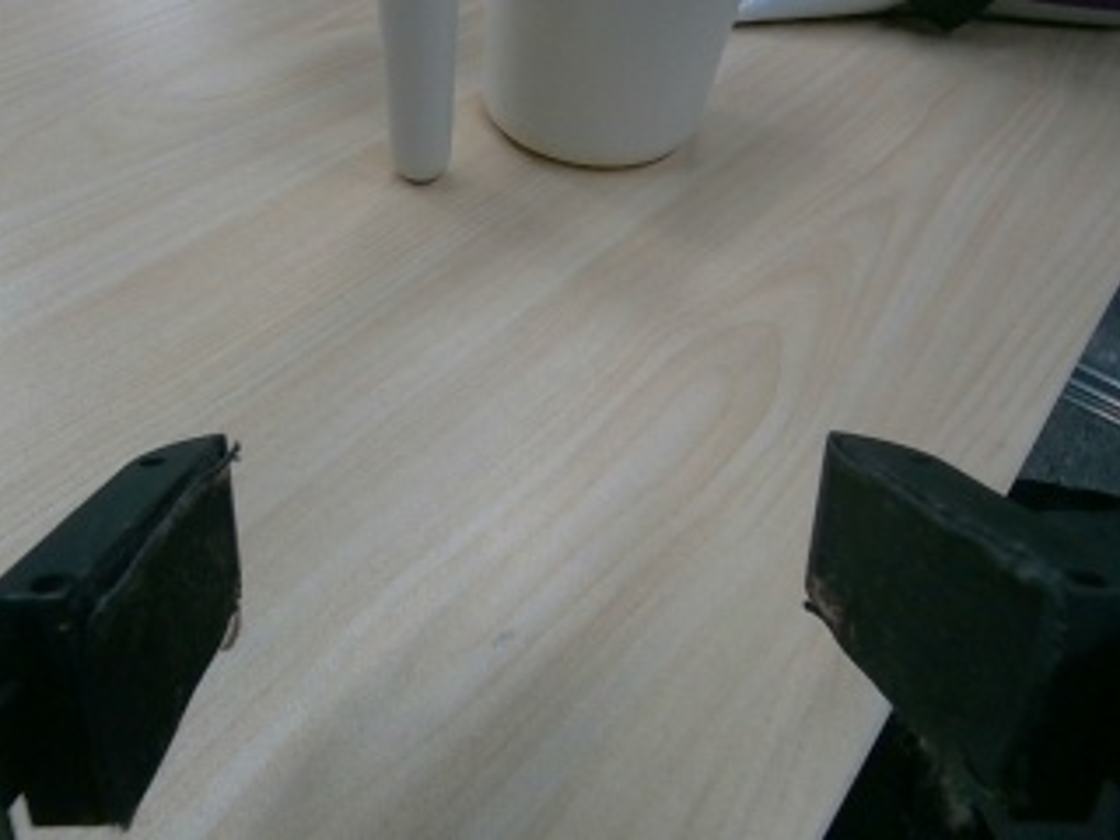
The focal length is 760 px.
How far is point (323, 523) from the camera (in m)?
0.151
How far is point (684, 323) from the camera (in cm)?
19.2
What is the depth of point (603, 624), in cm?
14.1
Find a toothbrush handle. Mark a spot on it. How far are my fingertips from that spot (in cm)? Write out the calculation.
Where the fingertips would meet: pixel (530, 470), depth ≈ 11.4 cm
Toothbrush handle: pixel (418, 141), depth ≈ 20.9 cm
Forward = object depth − fingertip depth = 20.9 − 11.4 = 9.5 cm
Right of the fingertips ≈ -2.3 cm
Down from the fingertips ≈ -8.4 cm
Distance = √(forward² + right² + down²) = √(9.5² + (-2.3)² + (-8.4)²) = 12.9 cm
